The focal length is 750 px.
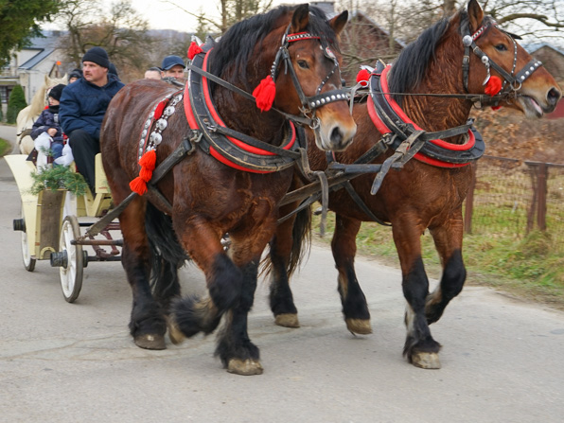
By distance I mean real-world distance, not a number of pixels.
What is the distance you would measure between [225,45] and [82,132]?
2.16 m

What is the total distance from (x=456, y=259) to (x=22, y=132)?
22.8 ft

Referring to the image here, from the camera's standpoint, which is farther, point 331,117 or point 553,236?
point 553,236

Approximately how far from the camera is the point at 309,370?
180 inches

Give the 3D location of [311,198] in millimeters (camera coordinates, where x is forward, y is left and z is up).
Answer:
(5155, -205, 91)

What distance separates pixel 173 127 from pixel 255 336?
1.65 metres

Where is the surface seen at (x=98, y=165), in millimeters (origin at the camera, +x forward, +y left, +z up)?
(6057, 1454, 370)

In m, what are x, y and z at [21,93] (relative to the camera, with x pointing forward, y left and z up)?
(56.87, 19.38, 8.82)

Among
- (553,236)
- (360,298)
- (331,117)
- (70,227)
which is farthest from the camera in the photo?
(553,236)

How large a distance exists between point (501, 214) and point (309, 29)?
5.36 metres

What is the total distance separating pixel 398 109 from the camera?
4.76 m

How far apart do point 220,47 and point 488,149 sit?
9229 mm

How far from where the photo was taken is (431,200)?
4.58m

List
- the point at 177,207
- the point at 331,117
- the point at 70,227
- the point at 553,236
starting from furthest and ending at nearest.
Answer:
the point at 553,236
the point at 70,227
the point at 177,207
the point at 331,117

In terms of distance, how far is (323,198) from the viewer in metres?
4.45

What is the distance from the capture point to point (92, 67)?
6205 mm

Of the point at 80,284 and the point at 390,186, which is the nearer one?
the point at 390,186

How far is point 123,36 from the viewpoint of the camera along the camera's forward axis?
37705 mm

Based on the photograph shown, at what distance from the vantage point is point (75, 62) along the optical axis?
3662 centimetres

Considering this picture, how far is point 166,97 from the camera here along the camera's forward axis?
5.00m

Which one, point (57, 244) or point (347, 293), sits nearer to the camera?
point (347, 293)

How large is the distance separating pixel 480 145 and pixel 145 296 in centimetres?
247

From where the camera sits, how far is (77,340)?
514 centimetres
